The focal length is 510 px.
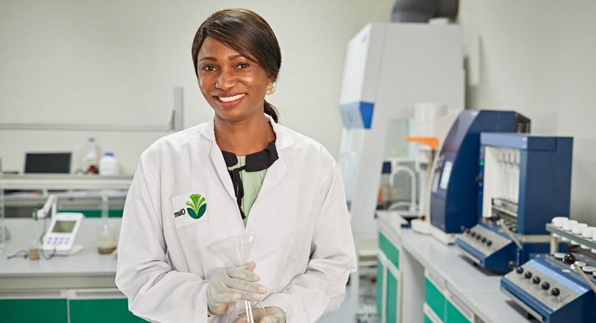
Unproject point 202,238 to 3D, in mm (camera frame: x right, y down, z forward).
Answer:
(-236, 189, 1251)

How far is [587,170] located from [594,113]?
25 centimetres

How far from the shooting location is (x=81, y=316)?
7.16 feet

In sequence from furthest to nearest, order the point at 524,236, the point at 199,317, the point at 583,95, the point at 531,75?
the point at 531,75 → the point at 583,95 → the point at 524,236 → the point at 199,317

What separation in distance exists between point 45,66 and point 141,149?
115 cm

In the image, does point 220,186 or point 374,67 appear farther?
point 374,67

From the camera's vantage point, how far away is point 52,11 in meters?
4.74

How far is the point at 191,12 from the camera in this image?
3.59m

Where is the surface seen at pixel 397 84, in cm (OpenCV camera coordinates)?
(68, -52, 346)

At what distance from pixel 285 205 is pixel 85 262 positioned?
4.63 feet

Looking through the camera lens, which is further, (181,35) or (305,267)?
(181,35)

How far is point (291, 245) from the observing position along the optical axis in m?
1.31

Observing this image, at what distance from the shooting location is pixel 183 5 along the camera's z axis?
430 cm

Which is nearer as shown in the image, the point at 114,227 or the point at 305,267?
the point at 305,267

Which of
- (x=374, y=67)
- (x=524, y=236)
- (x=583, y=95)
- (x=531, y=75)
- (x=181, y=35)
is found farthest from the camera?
(x=181, y=35)

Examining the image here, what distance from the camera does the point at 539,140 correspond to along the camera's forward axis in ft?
6.24

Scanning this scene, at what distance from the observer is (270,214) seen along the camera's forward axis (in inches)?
50.4

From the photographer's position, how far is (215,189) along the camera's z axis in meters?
1.28

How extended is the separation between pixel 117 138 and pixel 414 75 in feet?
9.59

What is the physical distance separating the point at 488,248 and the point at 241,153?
1.21m

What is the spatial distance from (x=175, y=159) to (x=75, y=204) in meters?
3.20

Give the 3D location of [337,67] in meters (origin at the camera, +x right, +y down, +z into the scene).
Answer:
(0.38, -0.90, 4.89)

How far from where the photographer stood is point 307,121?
4879 mm
